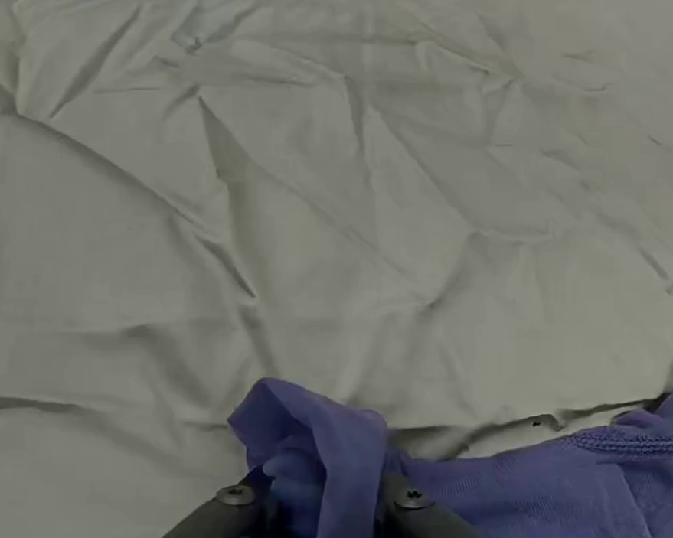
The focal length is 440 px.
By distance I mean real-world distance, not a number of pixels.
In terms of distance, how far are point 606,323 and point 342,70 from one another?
0.499 ft

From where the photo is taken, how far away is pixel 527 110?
19.7 cm

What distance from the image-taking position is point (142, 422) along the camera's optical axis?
9.8cm

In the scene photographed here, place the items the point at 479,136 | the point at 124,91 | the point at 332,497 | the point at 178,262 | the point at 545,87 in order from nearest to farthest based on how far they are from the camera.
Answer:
the point at 332,497 → the point at 178,262 → the point at 124,91 → the point at 479,136 → the point at 545,87

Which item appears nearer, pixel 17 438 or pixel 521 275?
pixel 17 438

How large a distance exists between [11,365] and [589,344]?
0.593 feet

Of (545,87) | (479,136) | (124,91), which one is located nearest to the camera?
(124,91)

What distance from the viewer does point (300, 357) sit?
0.376 ft

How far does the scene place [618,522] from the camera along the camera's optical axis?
94mm

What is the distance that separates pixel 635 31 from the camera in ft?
1.11

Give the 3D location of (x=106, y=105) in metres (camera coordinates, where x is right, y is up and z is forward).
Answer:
(-0.091, 0.066, 0.151)

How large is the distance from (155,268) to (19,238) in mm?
51

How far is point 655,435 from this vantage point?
109mm

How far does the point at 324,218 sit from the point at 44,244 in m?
0.09

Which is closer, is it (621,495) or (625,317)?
(621,495)

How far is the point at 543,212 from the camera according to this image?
160mm

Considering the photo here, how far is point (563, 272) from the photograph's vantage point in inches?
5.77

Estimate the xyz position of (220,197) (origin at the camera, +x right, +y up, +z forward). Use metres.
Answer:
(-0.038, 0.024, 0.137)

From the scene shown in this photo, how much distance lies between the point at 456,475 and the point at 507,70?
210 millimetres

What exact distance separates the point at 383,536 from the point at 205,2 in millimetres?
250

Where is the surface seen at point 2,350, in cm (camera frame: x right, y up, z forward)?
(-9.5, -2.2, 9.8)

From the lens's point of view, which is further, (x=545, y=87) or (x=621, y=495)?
(x=545, y=87)

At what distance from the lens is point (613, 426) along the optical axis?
115mm
